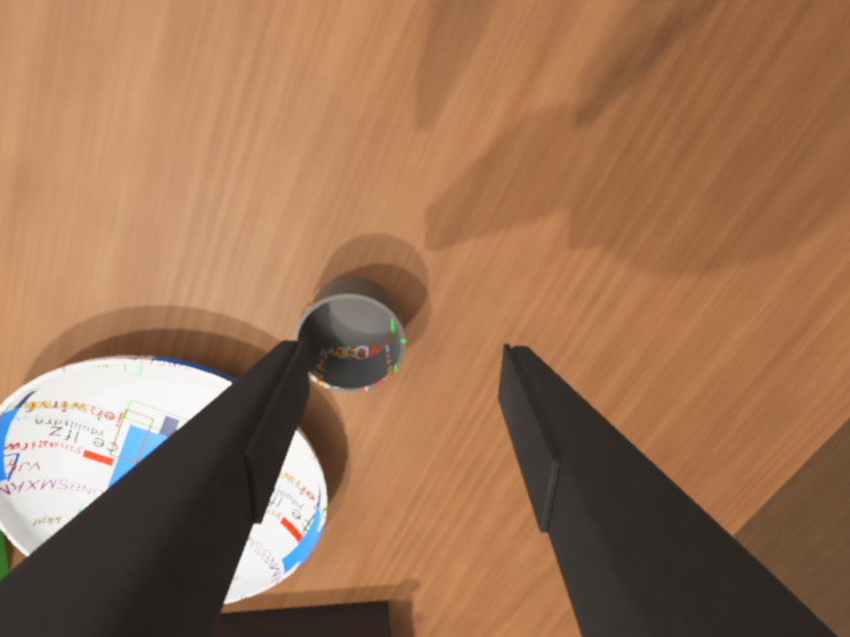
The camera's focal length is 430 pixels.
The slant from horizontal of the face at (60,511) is 28°.
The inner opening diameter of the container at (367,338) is 39 millimetres.
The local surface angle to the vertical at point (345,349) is 90°.
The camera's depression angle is 63°.
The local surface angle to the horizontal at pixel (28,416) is 36°.
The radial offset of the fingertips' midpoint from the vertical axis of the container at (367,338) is 30 millimetres.
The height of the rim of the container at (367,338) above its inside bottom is 20 millimetres.
